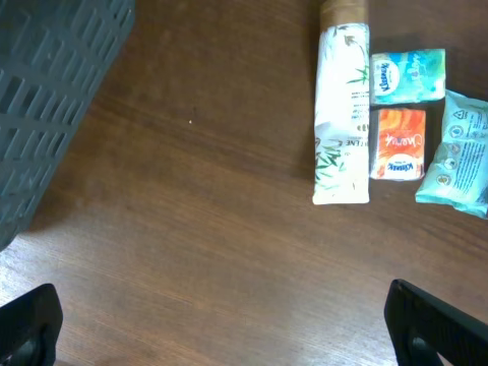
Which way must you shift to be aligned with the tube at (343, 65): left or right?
For the tube at (343, 65), it's right.
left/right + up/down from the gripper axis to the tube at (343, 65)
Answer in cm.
Shift 11.6cm right and 3.4cm up.
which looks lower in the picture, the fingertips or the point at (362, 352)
In the picture, the point at (362, 352) appears lower than the fingertips.
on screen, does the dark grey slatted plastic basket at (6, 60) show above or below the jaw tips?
In the image, the dark grey slatted plastic basket at (6, 60) is above the jaw tips.
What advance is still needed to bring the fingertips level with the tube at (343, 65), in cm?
Around 27.7cm to go.
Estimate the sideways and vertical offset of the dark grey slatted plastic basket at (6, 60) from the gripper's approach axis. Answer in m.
Move the gripper 0.133m left and 0.052m up.
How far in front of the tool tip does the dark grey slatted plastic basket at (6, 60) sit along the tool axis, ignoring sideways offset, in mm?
140mm more.
